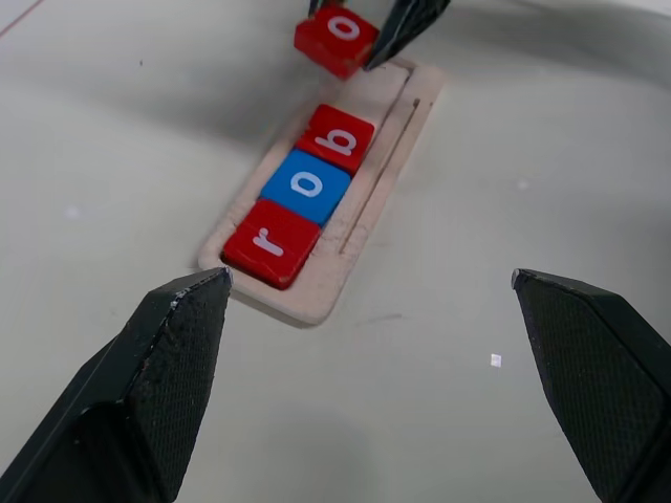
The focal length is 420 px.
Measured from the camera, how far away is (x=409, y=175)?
7.64 inches

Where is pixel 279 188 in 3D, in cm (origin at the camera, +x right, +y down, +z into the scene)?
(-2.4, -2.8, 17.8)

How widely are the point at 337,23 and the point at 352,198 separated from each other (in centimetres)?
7.8

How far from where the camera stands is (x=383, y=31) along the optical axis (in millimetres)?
181

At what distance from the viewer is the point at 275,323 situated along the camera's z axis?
0.513 ft

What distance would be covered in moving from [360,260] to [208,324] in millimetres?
94

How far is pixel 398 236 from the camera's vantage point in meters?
0.179

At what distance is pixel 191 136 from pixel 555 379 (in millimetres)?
176

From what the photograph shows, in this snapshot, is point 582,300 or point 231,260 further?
point 231,260

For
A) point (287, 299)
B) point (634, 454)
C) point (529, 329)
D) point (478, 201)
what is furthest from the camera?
point (478, 201)

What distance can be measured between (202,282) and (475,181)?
15.3 cm

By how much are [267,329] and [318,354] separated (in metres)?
0.021

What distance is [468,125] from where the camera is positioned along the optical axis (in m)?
0.214

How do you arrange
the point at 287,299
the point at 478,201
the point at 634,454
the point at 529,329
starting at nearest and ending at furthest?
the point at 634,454 → the point at 529,329 → the point at 287,299 → the point at 478,201

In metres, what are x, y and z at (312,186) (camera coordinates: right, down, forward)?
(-0.010, -0.029, 0.181)

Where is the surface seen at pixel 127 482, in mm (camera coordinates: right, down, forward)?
(-31, 34, 60)

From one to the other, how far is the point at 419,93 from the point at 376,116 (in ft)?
0.097

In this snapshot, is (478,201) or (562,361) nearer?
(562,361)

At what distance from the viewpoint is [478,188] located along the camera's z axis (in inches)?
7.75

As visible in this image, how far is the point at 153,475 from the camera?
0.208 feet

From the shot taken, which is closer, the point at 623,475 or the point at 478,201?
the point at 623,475

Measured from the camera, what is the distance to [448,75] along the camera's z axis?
22.7cm

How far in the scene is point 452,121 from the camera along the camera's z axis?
0.700ft
